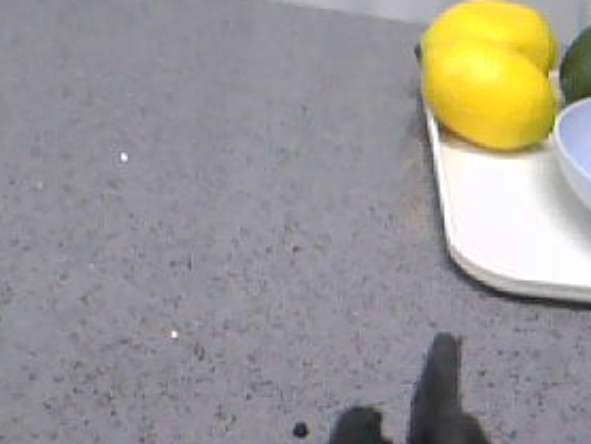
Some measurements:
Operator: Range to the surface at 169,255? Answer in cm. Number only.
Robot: 46.0
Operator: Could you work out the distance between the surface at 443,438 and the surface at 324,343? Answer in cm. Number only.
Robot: 30.7
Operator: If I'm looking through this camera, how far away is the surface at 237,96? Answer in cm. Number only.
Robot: 62.0
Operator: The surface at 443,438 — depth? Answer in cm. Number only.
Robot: 10.8
